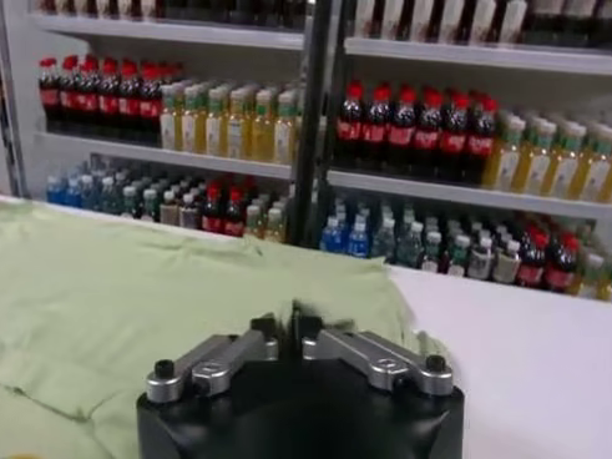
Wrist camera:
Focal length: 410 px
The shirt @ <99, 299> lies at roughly 14.5 inches from the camera.
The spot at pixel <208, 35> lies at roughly 45.1 inches from the camera.
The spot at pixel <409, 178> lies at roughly 46.7 inches from the camera.
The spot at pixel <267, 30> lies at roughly 45.2 inches from the camera.
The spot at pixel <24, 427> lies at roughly 9.5 inches from the camera.
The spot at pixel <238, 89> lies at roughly 51.2 inches from the camera.
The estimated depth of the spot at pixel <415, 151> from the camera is 47.1 inches.
